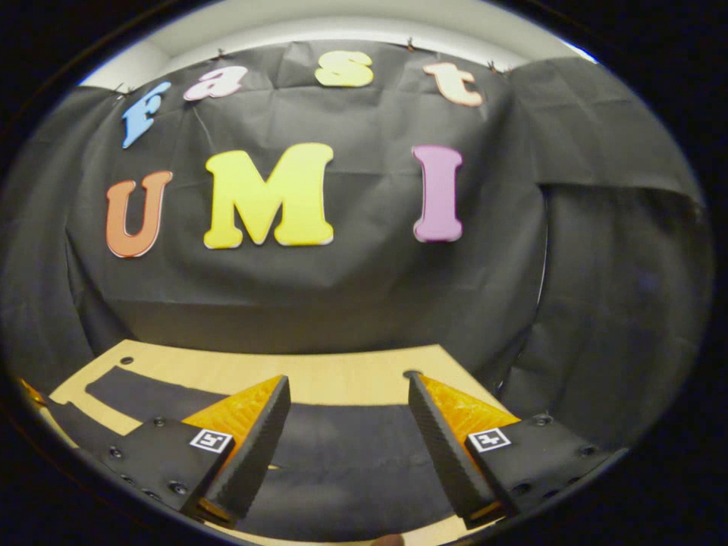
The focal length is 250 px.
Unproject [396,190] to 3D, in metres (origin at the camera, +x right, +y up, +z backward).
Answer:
(0.087, 0.241, -0.593)

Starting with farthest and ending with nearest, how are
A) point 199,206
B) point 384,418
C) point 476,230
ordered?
point 476,230 → point 199,206 → point 384,418

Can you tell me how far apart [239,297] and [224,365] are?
224 mm

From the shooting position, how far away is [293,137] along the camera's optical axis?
0.526 meters

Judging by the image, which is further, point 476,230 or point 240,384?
point 476,230

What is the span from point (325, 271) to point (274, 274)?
12.9cm

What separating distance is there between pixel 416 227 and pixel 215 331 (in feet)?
2.121

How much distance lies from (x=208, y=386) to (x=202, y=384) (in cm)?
1.9

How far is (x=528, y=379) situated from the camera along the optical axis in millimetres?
731

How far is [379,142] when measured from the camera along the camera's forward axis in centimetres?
56.9

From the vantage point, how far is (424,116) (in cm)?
57.0

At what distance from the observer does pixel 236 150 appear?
50.3cm

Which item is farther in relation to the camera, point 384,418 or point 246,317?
point 246,317

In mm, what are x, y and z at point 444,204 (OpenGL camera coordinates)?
(225, 215, -625)

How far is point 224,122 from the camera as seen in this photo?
47.5cm

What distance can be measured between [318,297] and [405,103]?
2.289 ft

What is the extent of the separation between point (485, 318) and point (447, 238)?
343 mm

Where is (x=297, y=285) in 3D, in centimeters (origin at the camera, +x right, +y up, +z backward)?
(-16.3, -3.5, -58.4)

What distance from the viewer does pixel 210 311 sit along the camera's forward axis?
562 millimetres

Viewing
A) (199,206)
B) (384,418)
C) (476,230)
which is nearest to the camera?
(384,418)

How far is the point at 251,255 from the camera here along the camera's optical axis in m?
0.555

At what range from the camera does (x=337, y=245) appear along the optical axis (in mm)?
586
